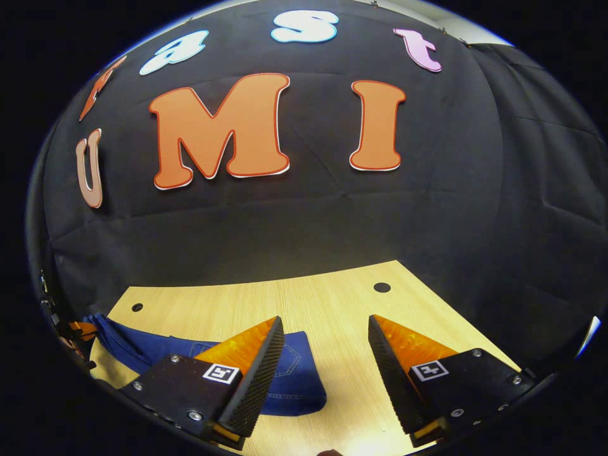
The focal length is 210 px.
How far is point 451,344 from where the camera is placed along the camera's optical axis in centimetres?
29.8

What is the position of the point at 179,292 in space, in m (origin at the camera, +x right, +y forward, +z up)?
(-0.446, 0.583, -0.251)

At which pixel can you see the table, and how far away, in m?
[331, 297], 0.547 m

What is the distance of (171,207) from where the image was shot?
0.459 meters

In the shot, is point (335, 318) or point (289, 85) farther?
point (335, 318)

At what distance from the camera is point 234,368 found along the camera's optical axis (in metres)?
0.069

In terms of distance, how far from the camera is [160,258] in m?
0.547

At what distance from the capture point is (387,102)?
0.406m

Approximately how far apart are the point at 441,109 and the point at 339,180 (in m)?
0.448

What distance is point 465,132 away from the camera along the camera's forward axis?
0.413 m

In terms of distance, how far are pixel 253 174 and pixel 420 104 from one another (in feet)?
1.742

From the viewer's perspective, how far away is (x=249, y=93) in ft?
1.147

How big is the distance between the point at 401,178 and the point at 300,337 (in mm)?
561

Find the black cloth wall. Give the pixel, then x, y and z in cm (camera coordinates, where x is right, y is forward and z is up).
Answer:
[293,222], at (-2.9, 55.4, 1.7)

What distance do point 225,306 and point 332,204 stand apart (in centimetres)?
46.1

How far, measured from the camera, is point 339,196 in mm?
536

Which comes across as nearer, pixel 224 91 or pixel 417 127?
pixel 224 91

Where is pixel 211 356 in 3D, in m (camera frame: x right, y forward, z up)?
(-0.055, 0.084, -0.082)

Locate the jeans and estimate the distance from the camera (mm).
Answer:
[293, 379], 280 mm

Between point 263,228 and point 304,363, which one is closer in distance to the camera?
point 304,363
